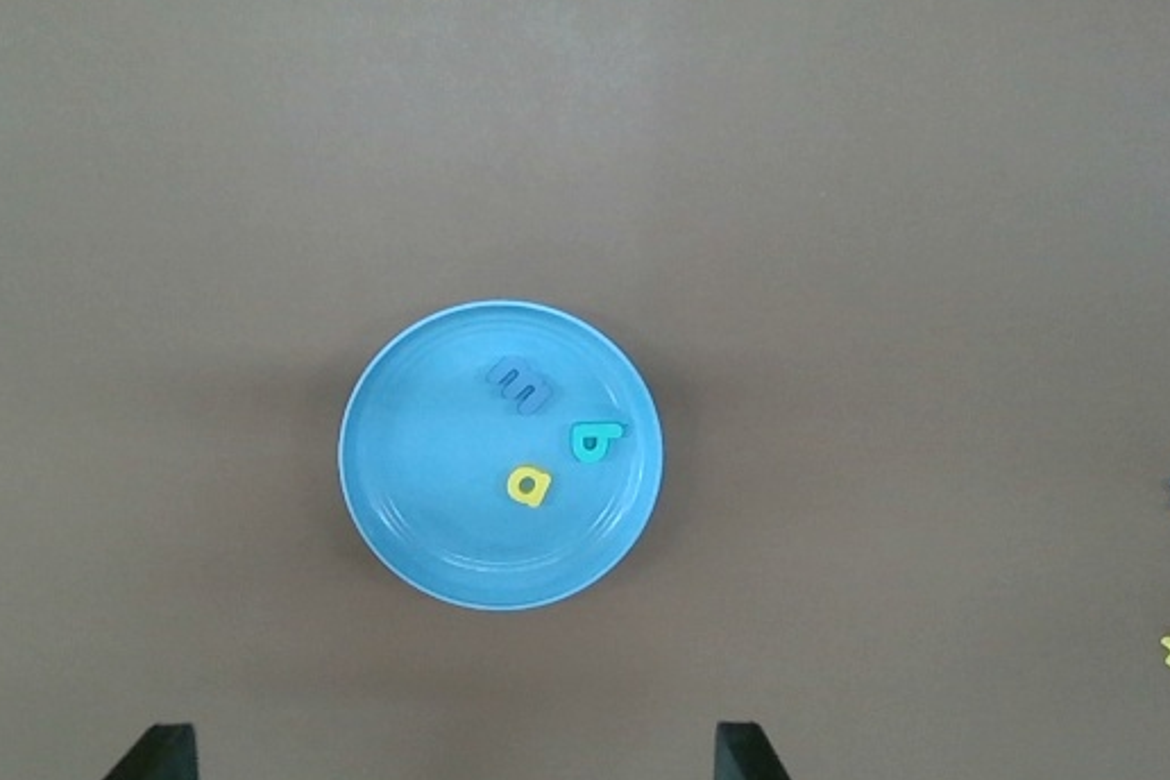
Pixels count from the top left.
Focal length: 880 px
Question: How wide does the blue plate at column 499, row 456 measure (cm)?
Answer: 19.6 cm

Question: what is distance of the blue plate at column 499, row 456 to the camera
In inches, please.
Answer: 21.9 in

